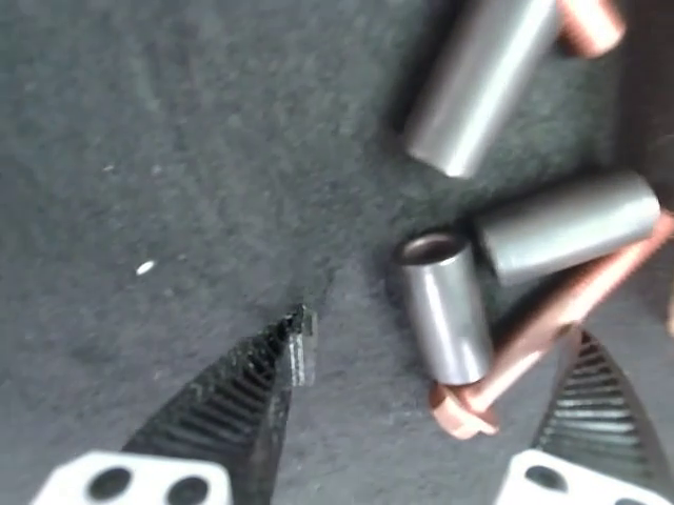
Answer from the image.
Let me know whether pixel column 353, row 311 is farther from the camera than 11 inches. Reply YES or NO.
NO.
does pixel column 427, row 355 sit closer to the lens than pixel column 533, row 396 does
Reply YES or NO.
YES.
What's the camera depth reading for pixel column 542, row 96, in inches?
5.1
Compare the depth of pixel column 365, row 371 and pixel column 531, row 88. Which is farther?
pixel column 365, row 371
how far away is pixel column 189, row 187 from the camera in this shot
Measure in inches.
5.2
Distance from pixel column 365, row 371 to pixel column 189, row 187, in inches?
3.3
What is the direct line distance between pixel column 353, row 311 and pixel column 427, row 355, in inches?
1.0
